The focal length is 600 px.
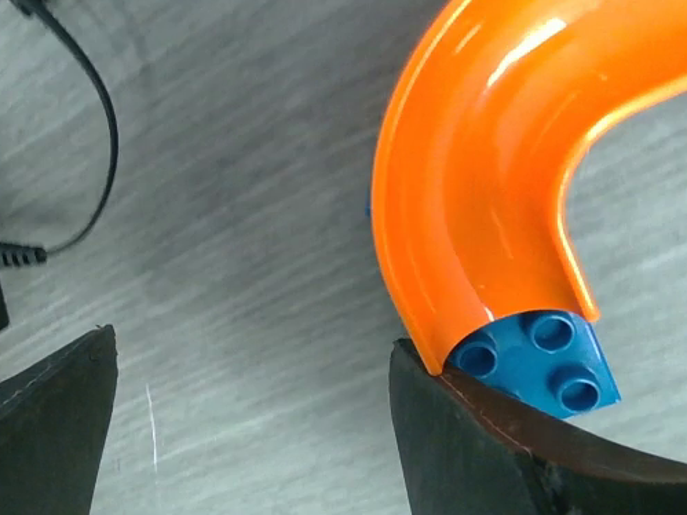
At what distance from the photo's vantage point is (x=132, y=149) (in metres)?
0.146

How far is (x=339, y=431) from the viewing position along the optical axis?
16.9cm

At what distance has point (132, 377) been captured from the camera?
0.168 m

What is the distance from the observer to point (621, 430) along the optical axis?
0.535 feet

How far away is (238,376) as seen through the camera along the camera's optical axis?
0.165 meters

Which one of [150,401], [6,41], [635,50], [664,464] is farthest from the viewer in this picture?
[150,401]

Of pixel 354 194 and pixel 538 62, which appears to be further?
pixel 354 194

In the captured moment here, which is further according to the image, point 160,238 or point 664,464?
point 160,238

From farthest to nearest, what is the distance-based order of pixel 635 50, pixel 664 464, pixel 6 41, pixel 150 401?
pixel 150 401, pixel 6 41, pixel 635 50, pixel 664 464

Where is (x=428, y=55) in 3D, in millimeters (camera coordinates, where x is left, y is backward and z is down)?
(-14, -104, -34)

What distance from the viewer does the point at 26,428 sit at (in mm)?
88

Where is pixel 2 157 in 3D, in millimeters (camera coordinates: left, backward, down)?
(91, -148, -27)

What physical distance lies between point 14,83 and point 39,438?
0.095 meters

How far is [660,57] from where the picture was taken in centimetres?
10.9

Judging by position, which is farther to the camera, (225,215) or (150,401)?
(150,401)

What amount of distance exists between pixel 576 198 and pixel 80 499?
0.416ft

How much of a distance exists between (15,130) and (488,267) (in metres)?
0.121

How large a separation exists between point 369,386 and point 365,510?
0.043 m

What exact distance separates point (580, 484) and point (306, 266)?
0.098 meters

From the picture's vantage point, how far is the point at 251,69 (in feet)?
0.454

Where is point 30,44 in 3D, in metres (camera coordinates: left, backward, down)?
(0.077, -0.138, -0.052)

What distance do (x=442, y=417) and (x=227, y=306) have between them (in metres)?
0.072

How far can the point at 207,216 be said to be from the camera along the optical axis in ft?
0.494
